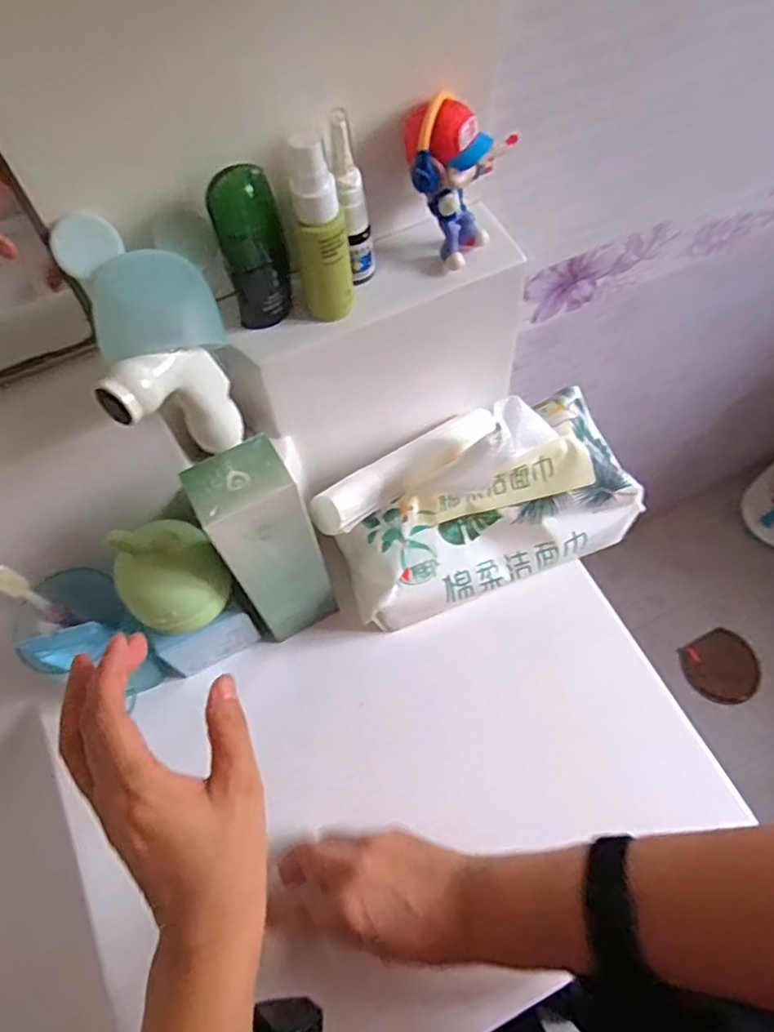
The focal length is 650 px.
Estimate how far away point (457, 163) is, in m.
0.351
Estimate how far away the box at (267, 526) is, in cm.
42.6
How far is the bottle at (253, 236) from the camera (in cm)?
34.7
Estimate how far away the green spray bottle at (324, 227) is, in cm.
34.3
